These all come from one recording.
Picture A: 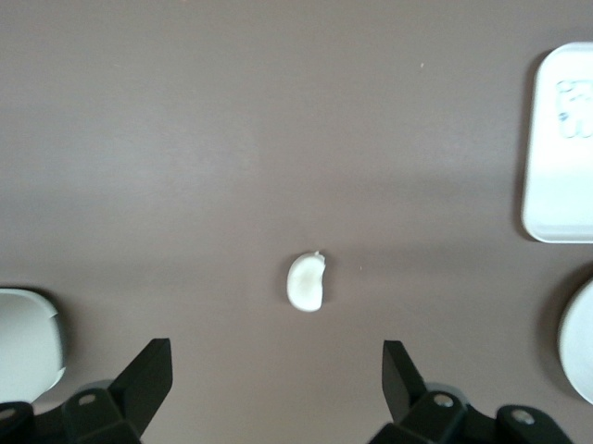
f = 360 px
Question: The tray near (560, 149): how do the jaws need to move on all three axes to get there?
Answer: 313 mm to the right, then 129 mm up, then 260 mm forward

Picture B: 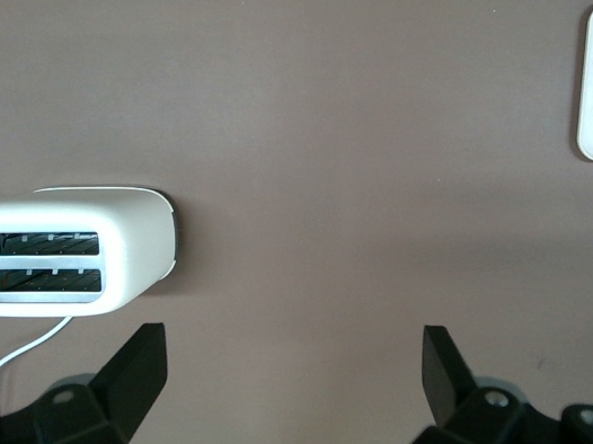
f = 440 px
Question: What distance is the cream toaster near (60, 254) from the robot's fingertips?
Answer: 391 mm

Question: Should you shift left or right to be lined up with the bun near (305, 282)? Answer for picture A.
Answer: Right

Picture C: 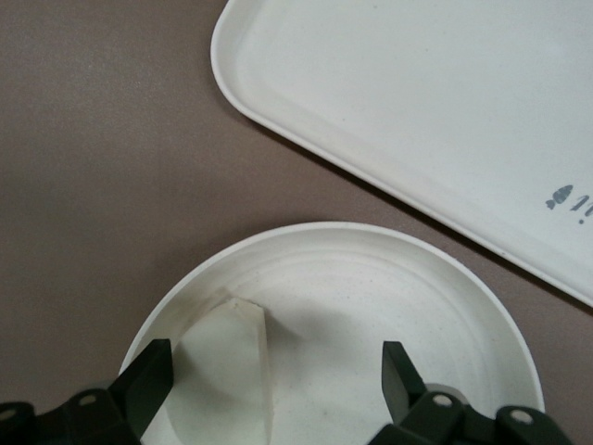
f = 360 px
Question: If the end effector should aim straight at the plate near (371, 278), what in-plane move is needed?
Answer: 45 mm to the right, then 36 mm up

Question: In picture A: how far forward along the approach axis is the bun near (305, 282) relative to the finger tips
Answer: 252 mm

